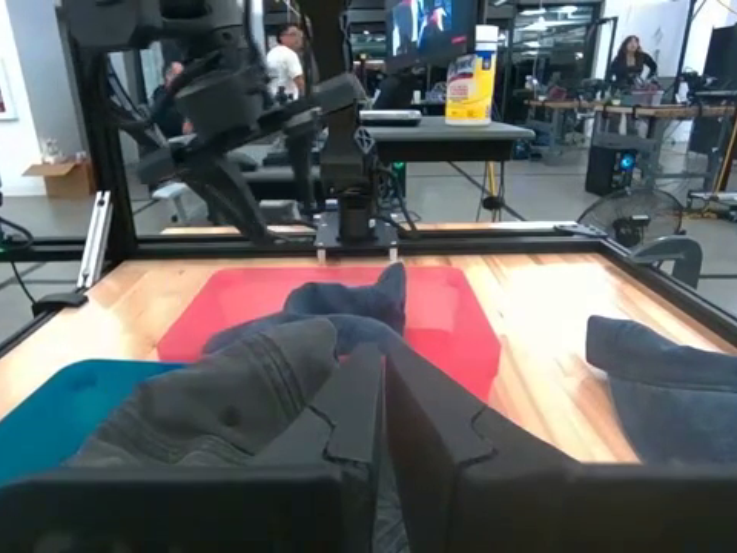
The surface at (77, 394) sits 33.0 cm from the camera.
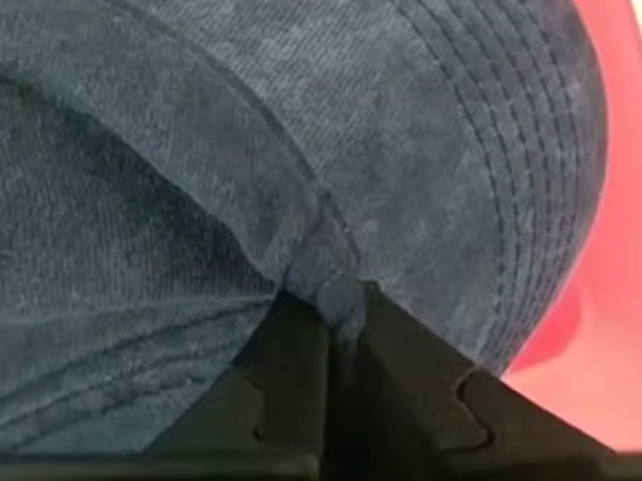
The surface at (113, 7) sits 9.7 cm from the camera.
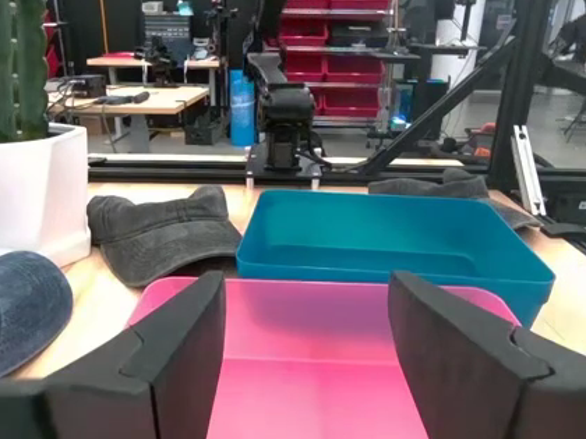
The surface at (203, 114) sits 251.9 cm from the camera.
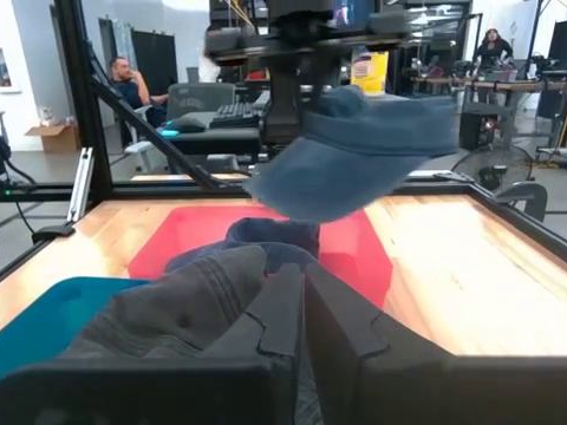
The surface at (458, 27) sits 456.2 cm from the camera.
